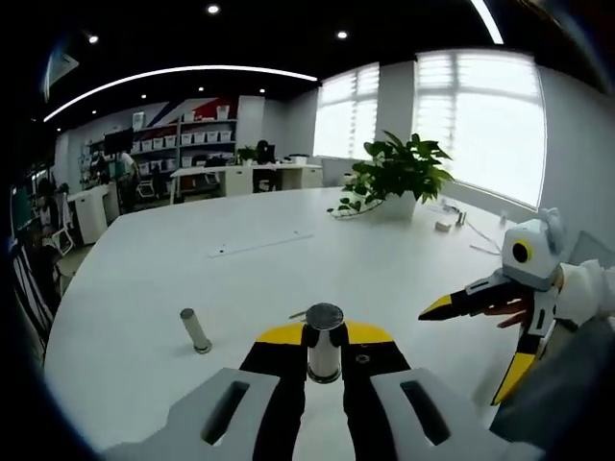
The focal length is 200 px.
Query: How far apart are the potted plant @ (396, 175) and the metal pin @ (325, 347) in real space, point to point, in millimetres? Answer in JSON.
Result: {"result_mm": 740}
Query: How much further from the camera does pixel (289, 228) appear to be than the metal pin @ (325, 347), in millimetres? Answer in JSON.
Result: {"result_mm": 518}
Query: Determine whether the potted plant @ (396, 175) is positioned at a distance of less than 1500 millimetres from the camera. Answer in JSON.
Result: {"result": true}
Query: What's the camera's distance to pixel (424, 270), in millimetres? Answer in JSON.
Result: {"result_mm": 433}
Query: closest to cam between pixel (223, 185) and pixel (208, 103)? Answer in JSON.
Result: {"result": "pixel (223, 185)"}
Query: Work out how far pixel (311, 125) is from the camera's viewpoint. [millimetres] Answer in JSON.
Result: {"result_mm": 4105}
